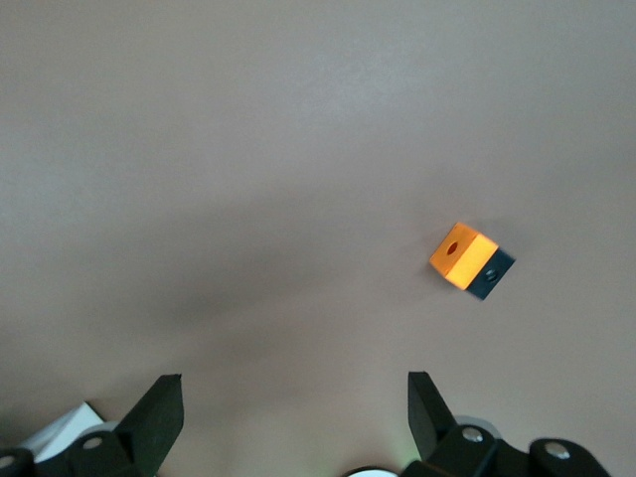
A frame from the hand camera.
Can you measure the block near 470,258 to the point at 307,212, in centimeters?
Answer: 23.0 cm
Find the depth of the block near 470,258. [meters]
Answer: 0.500 m
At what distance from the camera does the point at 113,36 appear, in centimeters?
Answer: 48.5 cm
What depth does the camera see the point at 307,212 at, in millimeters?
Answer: 553 mm
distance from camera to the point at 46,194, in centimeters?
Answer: 53.3 cm
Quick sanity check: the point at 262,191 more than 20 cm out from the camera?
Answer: Yes
